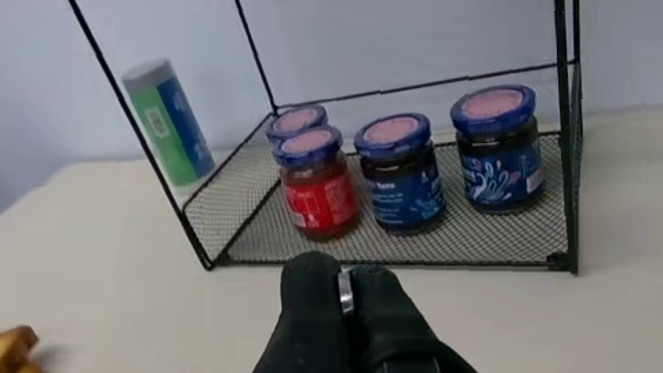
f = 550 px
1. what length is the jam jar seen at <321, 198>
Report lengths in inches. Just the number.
3.5
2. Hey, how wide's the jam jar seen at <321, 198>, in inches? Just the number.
2.1
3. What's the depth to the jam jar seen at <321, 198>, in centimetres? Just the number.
43.8
